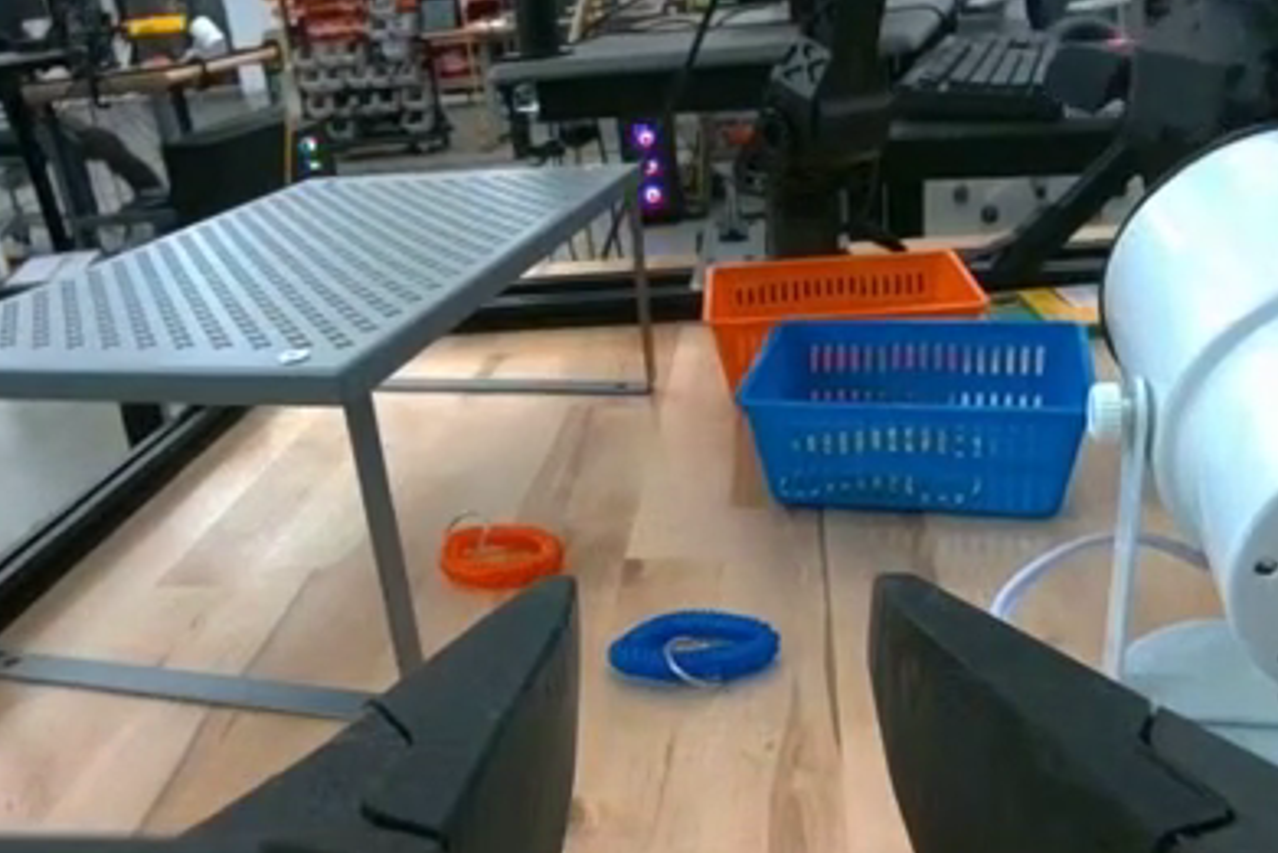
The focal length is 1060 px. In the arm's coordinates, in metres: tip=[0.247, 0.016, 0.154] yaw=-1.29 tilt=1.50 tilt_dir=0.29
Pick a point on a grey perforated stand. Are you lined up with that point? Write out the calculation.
Grey perforated stand: pixel (272, 308)
Going straight down, the gripper lands: below the image
Gap right in the image ≈ -0.153 m
Gap up in the image ≈ 0.285 m
Image right, in the arm's axes = (cos(yaw), sin(yaw)) = (cos(-1.29), sin(-1.29)) = (0.277, -0.961)
Image up, in the arm's axes = (-sin(yaw), cos(yaw)) = (0.961, 0.277)
Move = gap right × image right + gap up × image up = -0.153 × (0.277, -0.961) + 0.285 × (0.961, 0.277) = (0.232, 0.226) m
New position = tip + move = (0.247, 0.016) + (0.232, 0.226) = (0.479, 0.242) m
Distance to move = √(0.232² + 0.226²) = 0.324 m
Lined up (within 0.02 m)? 0.324 ≥ 0.02, so no
